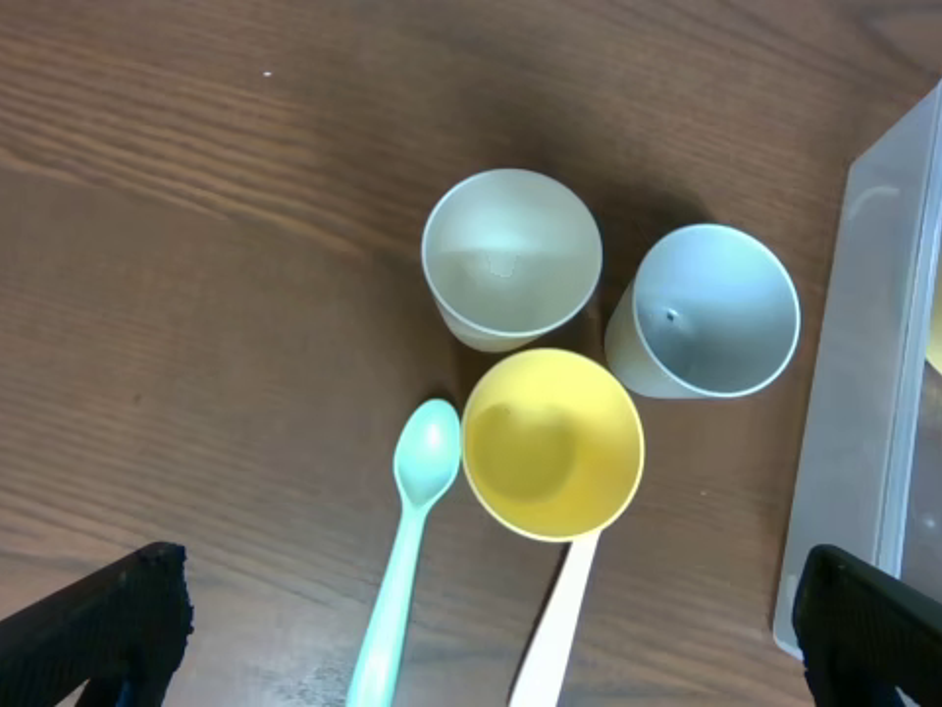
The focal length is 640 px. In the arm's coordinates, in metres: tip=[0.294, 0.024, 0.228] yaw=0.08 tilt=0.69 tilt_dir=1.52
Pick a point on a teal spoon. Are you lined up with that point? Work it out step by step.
Teal spoon: pixel (411, 531)
Going straight down, the gripper lands at: (428, 526)
Gap right in the image ≈ -0.008 m
Gap up in the image ≈ -0.002 m
Image right, in the arm's axes = (cos(yaw), sin(yaw)) = (cos(0.08), sin(0.08)) = (0.997, 0.080)
Image up, in the arm's axes = (-sin(yaw), cos(yaw)) = (-0.080, 0.997)
Move = gap right · image right + gap up · image up = -0.008 · (0.997, 0.080) + (-0.002) · (-0.080, 0.997) = (-0.008, -0.003) m
Target = tip + move = (0.294, 0.024) + (-0.008, -0.003) = (0.286, 0.021) m
Distance to move = √((-0.008)² + (-0.003)²) = 0.009 m
Lined up (within 0.02 m)? 0.009 < 0.02, so yes
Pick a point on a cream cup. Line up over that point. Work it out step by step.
Cream cup: pixel (513, 258)
Going straight down, the gripper lands at: (428, 526)
Gap right in the image ≈ 0.040 m
Gap up in the image ≈ 0.138 m
Image right, in the arm's axes = (cos(yaw), sin(yaw)) = (cos(0.08), sin(0.08)) = (0.997, 0.080)
Image up, in the arm's axes = (-sin(yaw), cos(yaw)) = (-0.080, 0.997)
Move = gap right · image right + gap up · image up = 0.040 · (0.997, 0.080) + 0.138 · (-0.080, 0.997) = (0.029, 0.141) m
Target = tip + move = (0.294, 0.024) + (0.029, 0.141) = (0.323, 0.165) m
Distance to move = √(0.029² + 0.141²) = 0.144 m
Lined up before the move (within 0.02 m)? 0.144 ≥ 0.02, so no
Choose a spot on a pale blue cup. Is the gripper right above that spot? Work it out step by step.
Pale blue cup: pixel (705, 311)
Going straight down, the gripper lands at: (428, 526)
Gap right in the image ≈ 0.144 m
Gap up in the image ≈ 0.113 m
Image right, in the arm's axes = (cos(yaw), sin(yaw)) = (cos(0.08), sin(0.08)) = (0.997, 0.080)
Image up, in the arm's axes = (-sin(yaw), cos(yaw)) = (-0.080, 0.997)
Move = gap right · image right + gap up · image up = 0.144 · (0.997, 0.080) + 0.113 · (-0.080, 0.997) = (0.135, 0.124) m
Target = tip + move = (0.294, 0.024) + (0.135, 0.124) = (0.429, 0.148) m
Distance to move = √(0.135² + 0.124²) = 0.183 m
Lined up (within 0.02 m)? 0.183 ≥ 0.02, so no
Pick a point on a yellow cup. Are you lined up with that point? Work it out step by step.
Yellow cup: pixel (552, 446)
Going straight down, the gripper lands at: (428, 526)
Gap right in the image ≈ 0.064 m
Gap up in the image ≈ 0.041 m
Image right, in the arm's axes = (cos(yaw), sin(yaw)) = (cos(0.08), sin(0.08)) = (0.997, 0.080)
Image up, in the arm's axes = (-sin(yaw), cos(yaw)) = (-0.080, 0.997)
Move = gap right · image right + gap up · image up = 0.064 · (0.997, 0.080) + 0.041 · (-0.080, 0.997) = (0.061, 0.046) m
Target = tip + move = (0.294, 0.024) + (0.061, 0.046) = (0.355, 0.070) m
Distance to move = √(0.061² + 0.046²) = 0.076 m
Lined up (within 0.02 m)? 0.076 ≥ 0.02, so no
